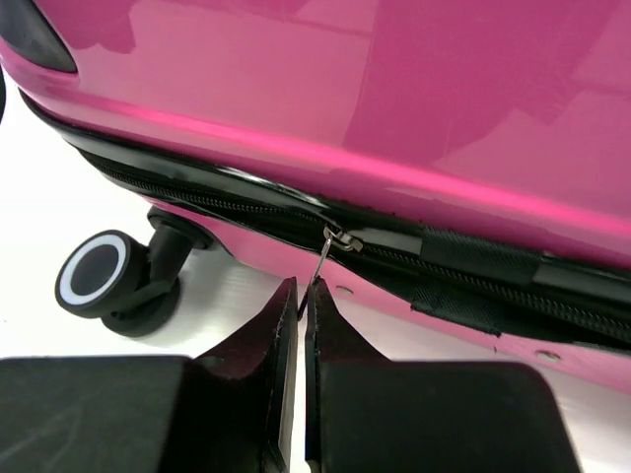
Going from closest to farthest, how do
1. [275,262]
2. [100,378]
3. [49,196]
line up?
[100,378], [275,262], [49,196]

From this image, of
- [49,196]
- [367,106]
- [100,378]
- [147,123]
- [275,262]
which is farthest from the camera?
[49,196]

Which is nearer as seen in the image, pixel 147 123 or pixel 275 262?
pixel 147 123

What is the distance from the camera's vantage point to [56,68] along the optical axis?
0.377ft

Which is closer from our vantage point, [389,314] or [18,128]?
[389,314]

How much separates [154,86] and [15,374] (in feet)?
0.31

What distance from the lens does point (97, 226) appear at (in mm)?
300

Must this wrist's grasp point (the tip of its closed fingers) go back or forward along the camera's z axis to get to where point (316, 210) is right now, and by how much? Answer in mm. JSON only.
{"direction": "back", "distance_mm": 31}

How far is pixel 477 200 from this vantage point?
93 mm

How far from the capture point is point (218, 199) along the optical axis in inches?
5.43

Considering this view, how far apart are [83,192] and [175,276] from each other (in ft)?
0.48

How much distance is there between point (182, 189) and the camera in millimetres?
145

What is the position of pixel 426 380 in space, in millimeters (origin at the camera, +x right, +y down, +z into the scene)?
(9, 12, 32)

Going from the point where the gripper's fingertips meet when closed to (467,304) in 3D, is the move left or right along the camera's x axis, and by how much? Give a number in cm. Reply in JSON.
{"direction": "right", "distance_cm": 5.3}

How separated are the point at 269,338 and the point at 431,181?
53 millimetres

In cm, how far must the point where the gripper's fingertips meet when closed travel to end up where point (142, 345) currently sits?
15.3

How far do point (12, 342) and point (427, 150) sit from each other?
12.05 inches

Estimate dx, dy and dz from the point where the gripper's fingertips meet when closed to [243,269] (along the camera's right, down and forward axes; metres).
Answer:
(-0.045, 0.001, 0.113)

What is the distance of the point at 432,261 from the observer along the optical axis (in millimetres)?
115

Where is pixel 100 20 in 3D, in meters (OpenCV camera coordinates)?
(-0.054, -0.055, 0.096)

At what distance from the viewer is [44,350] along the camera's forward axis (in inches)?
10.11

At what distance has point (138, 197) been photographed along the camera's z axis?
0.31 meters

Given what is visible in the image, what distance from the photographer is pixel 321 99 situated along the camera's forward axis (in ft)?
0.29

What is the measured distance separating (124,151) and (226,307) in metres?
0.14

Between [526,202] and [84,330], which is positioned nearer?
[526,202]

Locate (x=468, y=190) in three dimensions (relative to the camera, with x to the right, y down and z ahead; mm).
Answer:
(36, -12, 92)

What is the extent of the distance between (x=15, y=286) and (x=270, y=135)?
285 mm
